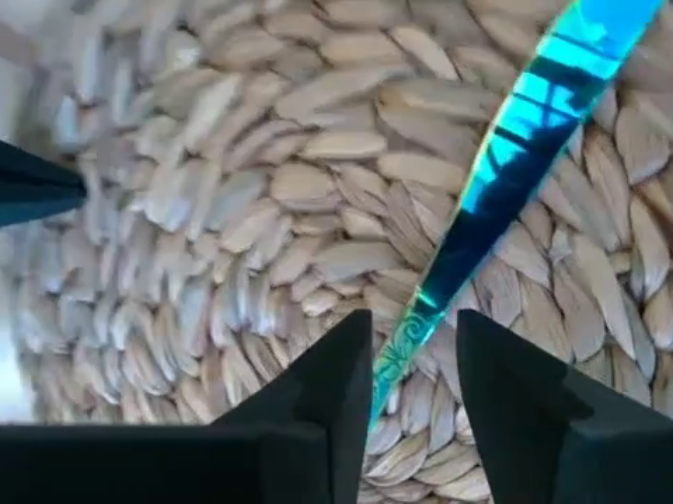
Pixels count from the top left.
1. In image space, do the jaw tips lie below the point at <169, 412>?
No.
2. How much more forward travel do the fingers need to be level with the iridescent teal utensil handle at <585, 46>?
I'd say 2.8 centimeters.
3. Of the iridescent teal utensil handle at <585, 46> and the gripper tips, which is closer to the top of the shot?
The iridescent teal utensil handle at <585, 46> is nearer the top of the shot than the gripper tips.
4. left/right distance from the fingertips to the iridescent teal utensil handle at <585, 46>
Looks like 4.2 centimeters right.
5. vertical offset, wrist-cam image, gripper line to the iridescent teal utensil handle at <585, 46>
A correction of 6.4 centimeters up.
